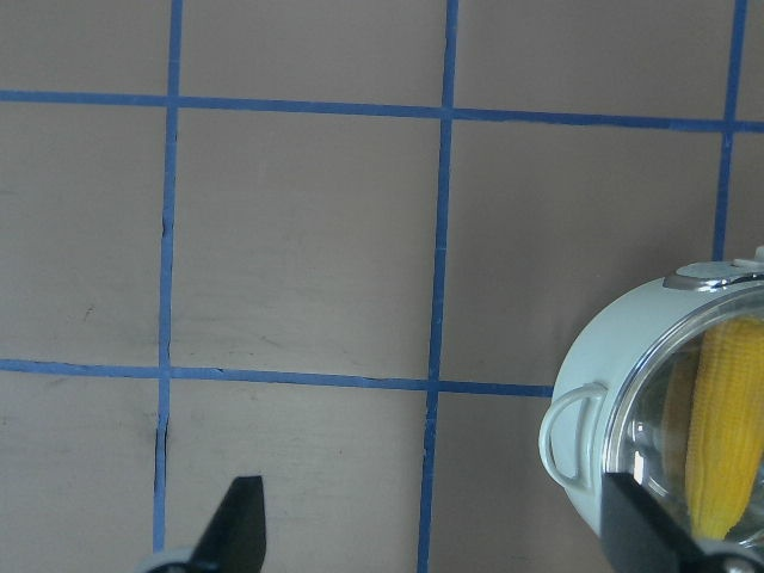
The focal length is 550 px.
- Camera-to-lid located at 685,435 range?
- 44.8 centimetres
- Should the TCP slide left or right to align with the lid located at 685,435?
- right
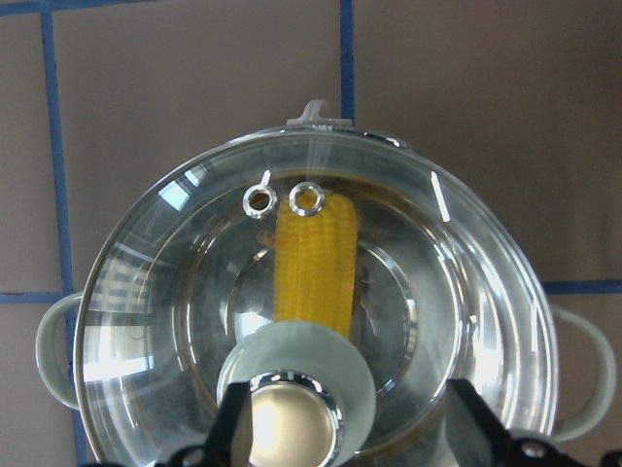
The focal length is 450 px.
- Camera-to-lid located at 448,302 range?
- 27.4 centimetres
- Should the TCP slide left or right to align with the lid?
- right
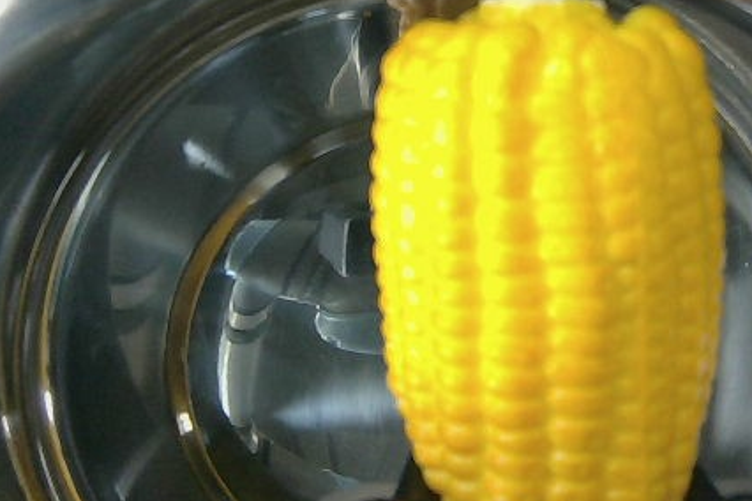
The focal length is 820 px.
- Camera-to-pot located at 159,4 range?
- 12.8 centimetres
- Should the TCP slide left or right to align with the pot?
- left
